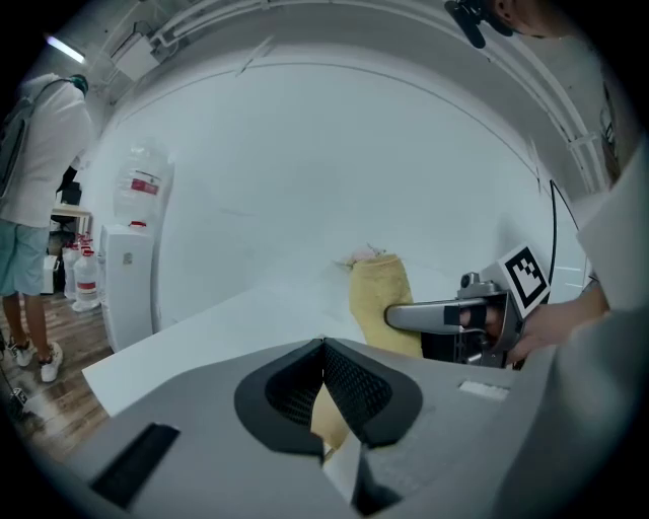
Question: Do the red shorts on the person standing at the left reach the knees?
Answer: The shorts on that person are light blue, not red.

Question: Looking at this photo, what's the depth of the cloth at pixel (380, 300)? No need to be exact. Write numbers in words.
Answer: Seventeen centimetres

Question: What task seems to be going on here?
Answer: Two hand-held grippers seem to be handling a yellow cloth item over a white table, perhaps to fold or straighten it.

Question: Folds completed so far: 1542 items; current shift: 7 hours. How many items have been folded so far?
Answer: 1542 items

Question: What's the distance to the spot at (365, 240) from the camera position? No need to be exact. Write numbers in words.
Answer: Sixty-one centimetres

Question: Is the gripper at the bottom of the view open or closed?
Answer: Closed, at least at the tips

